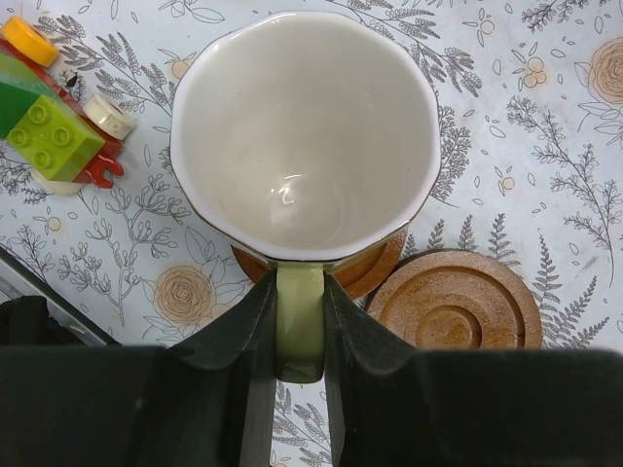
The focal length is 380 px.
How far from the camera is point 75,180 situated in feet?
0.721

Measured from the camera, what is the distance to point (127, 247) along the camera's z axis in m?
0.248

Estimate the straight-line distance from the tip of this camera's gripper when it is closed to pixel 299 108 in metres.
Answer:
0.068

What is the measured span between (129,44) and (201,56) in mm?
156

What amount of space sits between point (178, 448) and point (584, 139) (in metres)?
0.280

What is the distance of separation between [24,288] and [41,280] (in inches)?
0.47

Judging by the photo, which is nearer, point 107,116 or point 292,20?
point 292,20

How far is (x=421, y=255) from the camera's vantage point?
234 mm

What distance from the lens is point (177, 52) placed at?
0.235 meters

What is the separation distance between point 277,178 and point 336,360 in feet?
0.394

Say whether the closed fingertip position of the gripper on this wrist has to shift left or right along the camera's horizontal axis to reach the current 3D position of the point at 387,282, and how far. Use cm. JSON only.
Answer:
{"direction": "right", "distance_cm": 5.3}

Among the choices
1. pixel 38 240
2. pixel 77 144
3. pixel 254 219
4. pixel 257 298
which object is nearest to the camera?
pixel 257 298

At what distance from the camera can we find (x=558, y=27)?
0.739 feet

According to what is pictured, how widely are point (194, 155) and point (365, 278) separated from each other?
0.477 ft

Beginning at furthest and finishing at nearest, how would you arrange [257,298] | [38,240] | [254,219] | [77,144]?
[38,240], [77,144], [254,219], [257,298]

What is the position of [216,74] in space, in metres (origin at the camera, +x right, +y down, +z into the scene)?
(-0.028, -0.052, 0.122)

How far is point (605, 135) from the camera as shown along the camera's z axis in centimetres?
23.0

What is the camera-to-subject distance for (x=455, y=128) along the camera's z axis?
233 mm

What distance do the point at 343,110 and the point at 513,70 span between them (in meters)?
0.149

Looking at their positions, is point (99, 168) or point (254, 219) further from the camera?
point (99, 168)

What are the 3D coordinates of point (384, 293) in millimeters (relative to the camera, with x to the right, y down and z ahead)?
(49, 34, 234)

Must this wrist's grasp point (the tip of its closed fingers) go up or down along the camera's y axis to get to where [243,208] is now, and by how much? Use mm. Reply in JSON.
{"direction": "up", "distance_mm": 30}

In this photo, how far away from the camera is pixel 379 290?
0.767ft

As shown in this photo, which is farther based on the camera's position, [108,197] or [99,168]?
[108,197]

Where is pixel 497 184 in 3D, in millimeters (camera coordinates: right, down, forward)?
(120, -33, 235)

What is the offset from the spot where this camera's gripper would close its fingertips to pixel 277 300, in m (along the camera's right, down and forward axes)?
(-0.007, 0.001, -0.033)

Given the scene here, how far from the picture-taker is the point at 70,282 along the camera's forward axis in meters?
0.251
